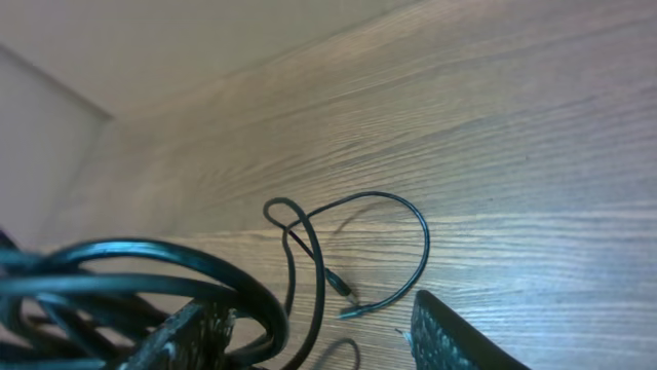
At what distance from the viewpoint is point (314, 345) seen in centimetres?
36.0

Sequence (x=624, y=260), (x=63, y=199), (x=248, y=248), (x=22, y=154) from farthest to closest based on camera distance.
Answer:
1. (x=63, y=199)
2. (x=22, y=154)
3. (x=248, y=248)
4. (x=624, y=260)

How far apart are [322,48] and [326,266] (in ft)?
1.316

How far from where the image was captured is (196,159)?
64.2cm

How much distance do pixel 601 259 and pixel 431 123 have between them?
8.66 inches

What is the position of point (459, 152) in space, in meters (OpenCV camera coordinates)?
(0.152, -0.035, 0.379)

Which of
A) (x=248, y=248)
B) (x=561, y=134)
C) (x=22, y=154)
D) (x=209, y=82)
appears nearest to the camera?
(x=561, y=134)

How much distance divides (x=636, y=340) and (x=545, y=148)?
0.578 feet

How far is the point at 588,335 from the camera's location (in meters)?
0.256

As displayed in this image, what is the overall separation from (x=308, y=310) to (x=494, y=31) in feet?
1.388

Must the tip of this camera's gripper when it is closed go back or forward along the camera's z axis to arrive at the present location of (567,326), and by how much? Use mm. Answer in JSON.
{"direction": "forward", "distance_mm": 170}

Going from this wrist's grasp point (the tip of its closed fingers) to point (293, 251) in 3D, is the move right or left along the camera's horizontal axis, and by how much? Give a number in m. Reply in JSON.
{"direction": "left", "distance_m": 0.042}

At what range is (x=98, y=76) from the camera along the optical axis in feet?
2.666

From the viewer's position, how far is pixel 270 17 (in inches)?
23.63

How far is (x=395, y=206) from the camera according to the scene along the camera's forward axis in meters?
0.389

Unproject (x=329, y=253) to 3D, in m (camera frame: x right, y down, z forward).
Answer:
(0.004, 0.084, 0.404)

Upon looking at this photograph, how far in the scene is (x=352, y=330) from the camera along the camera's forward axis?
0.347m

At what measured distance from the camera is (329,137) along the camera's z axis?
493 millimetres

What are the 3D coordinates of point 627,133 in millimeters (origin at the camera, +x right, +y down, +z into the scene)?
(279, -47, 305)

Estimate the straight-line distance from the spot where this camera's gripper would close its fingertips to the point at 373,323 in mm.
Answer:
273

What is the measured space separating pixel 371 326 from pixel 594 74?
349 mm

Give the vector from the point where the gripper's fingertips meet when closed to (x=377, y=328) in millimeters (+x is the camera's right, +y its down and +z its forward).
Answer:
(52, 111, 241)

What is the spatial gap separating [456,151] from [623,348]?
221 millimetres

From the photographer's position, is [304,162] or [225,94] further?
[225,94]

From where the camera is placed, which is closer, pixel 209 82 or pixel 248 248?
pixel 248 248

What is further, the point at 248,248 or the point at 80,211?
the point at 80,211

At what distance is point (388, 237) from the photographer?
0.375m
